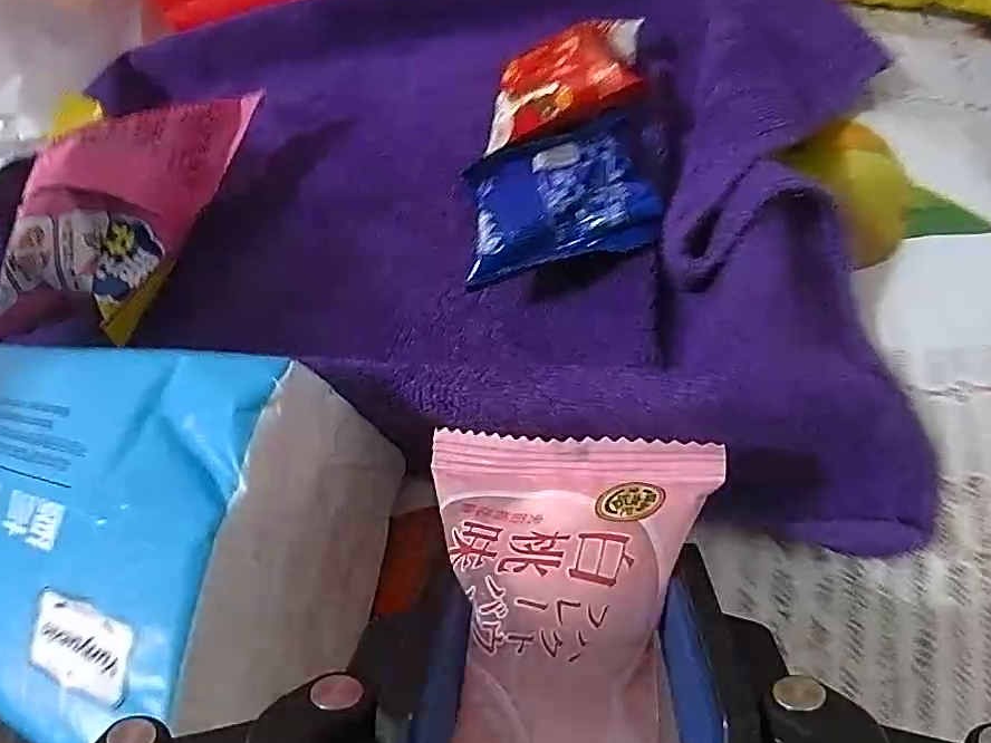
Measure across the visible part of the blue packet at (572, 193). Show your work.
Real span ~ 4.4 cm
Opposite edges: (478, 217), (644, 176)
Apparent span = sqrt((644 - 478)**2 + (217 - 176)**2) = 171 px
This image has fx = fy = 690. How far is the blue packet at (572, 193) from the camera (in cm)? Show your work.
Distance = focal length * real span / apparent span = 690 * 4.4 / 171 = 17.8 cm
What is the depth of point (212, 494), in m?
0.102
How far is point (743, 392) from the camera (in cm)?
12.2
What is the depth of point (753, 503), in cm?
13.6
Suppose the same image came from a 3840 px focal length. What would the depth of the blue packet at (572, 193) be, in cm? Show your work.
Distance = focal length * real span / apparent span = 3840 * 4.4 / 171 = 98.8 cm
